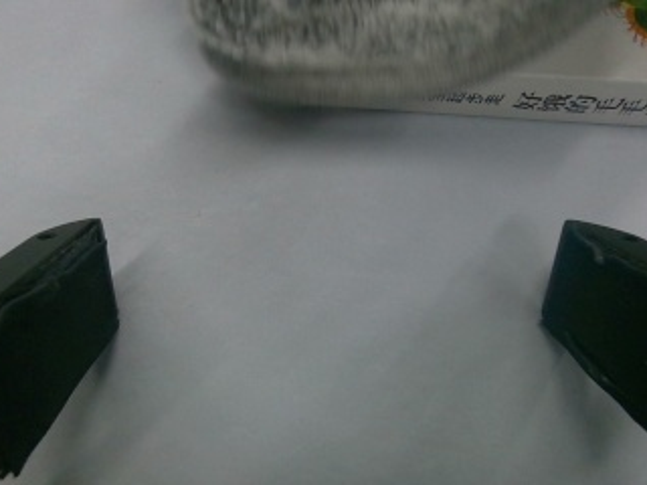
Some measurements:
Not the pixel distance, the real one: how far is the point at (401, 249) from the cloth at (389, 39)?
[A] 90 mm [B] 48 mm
B
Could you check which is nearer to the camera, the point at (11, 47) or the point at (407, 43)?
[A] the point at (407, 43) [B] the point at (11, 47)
A
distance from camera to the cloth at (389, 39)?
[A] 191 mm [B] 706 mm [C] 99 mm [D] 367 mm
C
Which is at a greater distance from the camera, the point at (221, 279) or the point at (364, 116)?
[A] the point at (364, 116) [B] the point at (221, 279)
A
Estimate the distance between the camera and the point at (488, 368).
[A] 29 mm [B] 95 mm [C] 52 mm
B
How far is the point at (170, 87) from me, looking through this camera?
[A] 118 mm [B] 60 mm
A
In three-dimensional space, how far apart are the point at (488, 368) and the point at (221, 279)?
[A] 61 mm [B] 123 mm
A
